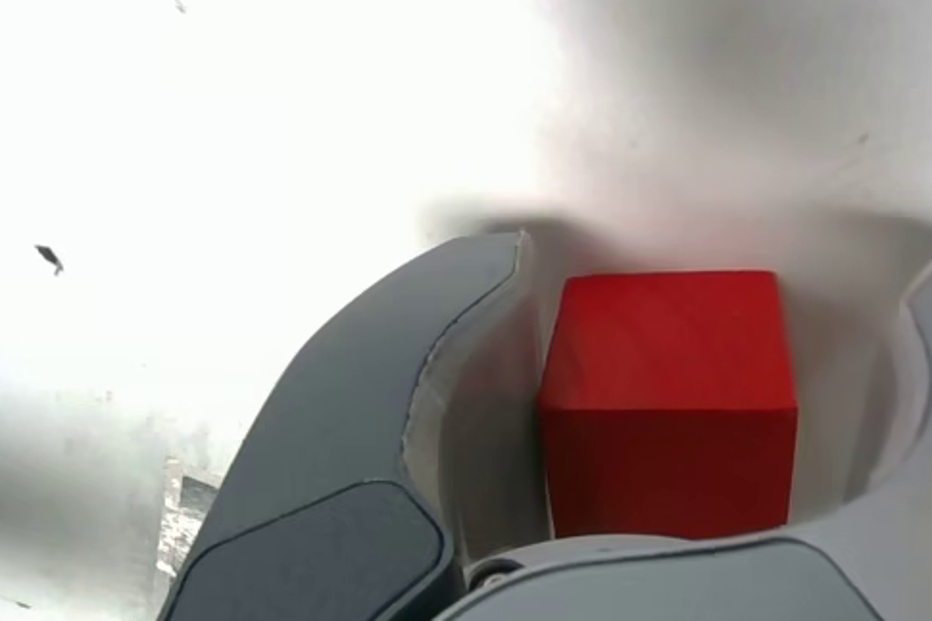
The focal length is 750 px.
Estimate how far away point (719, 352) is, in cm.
11.9
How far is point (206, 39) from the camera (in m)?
0.132
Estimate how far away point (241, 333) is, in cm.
17.3
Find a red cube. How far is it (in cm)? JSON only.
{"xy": [669, 397], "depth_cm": 11.2}
